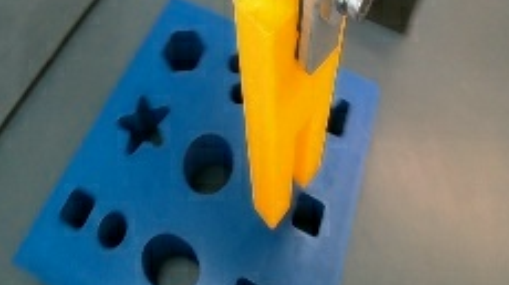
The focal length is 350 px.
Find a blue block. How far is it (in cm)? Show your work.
Pixel: (138, 202)
Opposite edges: (83, 145), (343, 257)
Size in pixels = sqrt((343 - 83)^2 + (257 - 145)^2) = 283 px
Actual size ≈ 22.6 cm
Depth = focal length * actual size / size in pixels = 350 * 22.6 / 283 = 28.0 cm
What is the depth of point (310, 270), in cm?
25.8
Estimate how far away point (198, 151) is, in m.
0.32
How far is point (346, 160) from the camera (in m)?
0.30
